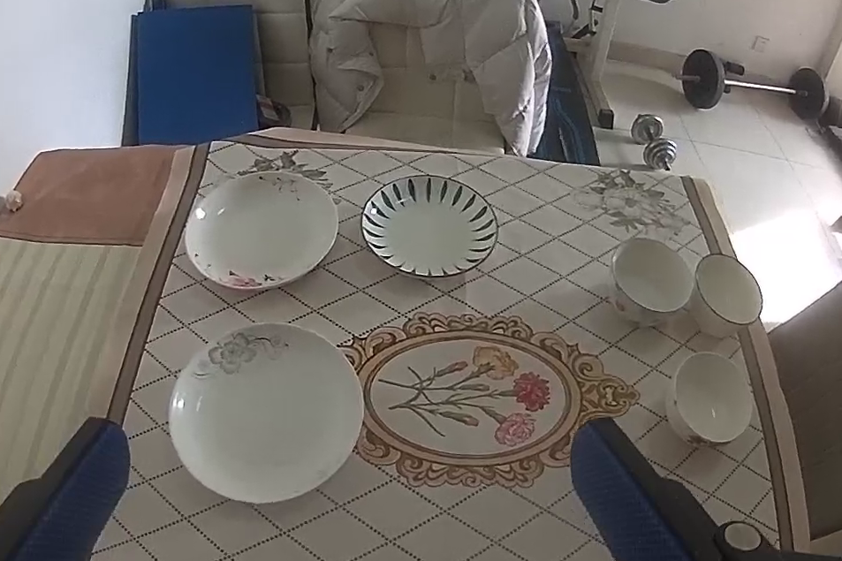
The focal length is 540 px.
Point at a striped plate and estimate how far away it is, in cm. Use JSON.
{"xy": [429, 225], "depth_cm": 73.1}
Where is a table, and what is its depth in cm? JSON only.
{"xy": [396, 556], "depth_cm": 47.0}
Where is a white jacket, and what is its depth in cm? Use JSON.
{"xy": [432, 51], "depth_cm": 122.7}
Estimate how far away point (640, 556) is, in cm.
8.4
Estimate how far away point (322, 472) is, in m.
0.53
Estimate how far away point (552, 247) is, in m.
0.70
